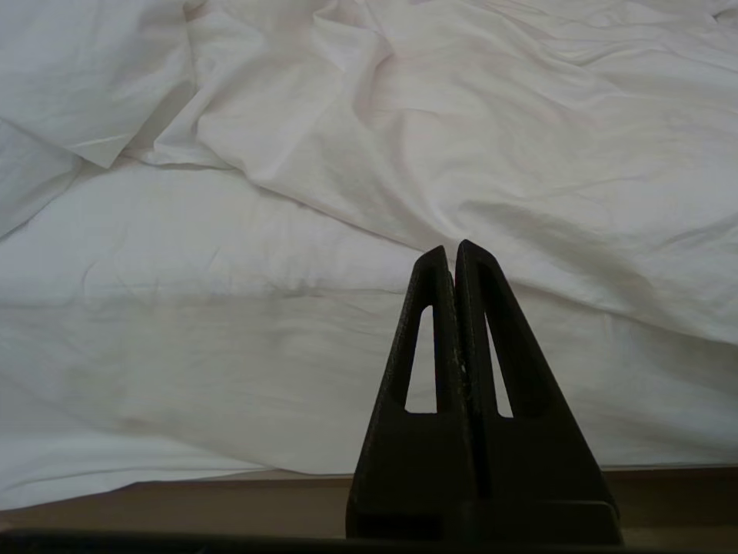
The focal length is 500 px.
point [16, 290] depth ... 0.438 meters
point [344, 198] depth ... 0.412 meters
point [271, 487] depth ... 0.546 meters
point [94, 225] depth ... 0.448 meters
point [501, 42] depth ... 0.514 meters
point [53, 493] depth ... 0.526 meters
